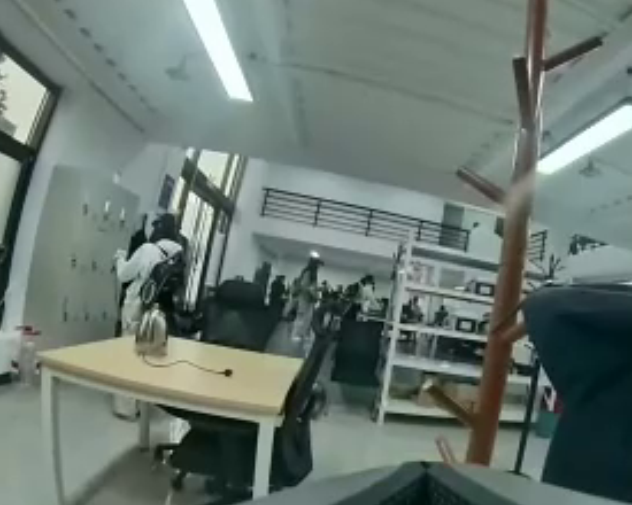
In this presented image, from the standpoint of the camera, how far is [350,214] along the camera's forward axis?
492.6cm

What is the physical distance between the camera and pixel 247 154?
4106 mm

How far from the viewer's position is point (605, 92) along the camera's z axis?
171.1 centimetres

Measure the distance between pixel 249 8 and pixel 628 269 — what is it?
5.226m

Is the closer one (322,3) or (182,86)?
(322,3)

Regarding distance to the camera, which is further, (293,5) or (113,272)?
(113,272)

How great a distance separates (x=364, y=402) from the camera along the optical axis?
11.940 ft

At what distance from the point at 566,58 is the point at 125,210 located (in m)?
3.830

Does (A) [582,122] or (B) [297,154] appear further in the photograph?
(B) [297,154]

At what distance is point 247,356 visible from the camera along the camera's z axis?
73.20 inches

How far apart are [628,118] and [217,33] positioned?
2.376 meters

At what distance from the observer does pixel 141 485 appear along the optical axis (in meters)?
1.603

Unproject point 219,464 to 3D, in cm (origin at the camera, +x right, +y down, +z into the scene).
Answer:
(-41.7, 80.3, 124.3)

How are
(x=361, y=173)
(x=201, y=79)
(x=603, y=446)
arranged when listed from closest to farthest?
1. (x=603, y=446)
2. (x=201, y=79)
3. (x=361, y=173)

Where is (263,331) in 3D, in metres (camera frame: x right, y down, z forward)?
(-0.339, 0.486, 2.191)

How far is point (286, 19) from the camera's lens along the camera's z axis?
2144mm

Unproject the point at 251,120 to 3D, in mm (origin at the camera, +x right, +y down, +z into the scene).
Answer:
(-700, -1371, 3702)

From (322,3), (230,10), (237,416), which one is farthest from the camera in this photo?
(230,10)

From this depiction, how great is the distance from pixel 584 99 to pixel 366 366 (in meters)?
3.078

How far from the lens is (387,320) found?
3434 millimetres

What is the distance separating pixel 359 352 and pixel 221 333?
1698 millimetres

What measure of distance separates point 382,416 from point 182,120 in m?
3.819

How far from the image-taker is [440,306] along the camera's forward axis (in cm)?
347.7
